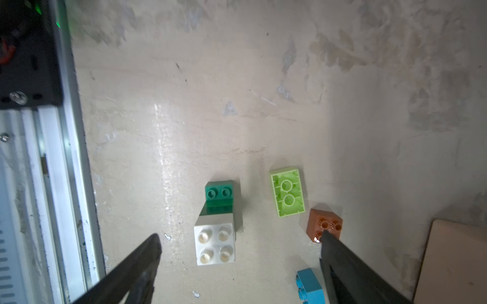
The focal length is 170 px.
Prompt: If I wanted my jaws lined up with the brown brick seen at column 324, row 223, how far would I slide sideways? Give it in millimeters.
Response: Right: 97 mm

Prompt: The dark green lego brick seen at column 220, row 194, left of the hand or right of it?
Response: Left

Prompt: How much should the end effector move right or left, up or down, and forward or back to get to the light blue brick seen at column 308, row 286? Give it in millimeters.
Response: Right: 78 mm, down: 134 mm and forward: 50 mm

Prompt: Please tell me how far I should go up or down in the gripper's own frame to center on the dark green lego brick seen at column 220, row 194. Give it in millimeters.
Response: Down: 41 mm

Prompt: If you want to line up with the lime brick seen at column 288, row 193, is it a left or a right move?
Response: Right

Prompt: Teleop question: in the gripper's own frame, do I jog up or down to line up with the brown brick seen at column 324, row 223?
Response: Down

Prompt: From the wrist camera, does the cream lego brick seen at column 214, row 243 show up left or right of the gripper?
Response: Left

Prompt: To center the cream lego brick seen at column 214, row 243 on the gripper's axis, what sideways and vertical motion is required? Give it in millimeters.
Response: Left: 22 mm and down: 37 mm

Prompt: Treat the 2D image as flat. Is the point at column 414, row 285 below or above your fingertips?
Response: Below

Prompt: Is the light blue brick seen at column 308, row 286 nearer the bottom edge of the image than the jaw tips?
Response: Yes

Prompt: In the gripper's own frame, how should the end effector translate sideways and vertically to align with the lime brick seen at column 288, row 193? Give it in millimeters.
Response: Right: 54 mm and down: 42 mm

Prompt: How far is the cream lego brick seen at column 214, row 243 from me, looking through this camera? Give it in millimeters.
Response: 139 mm

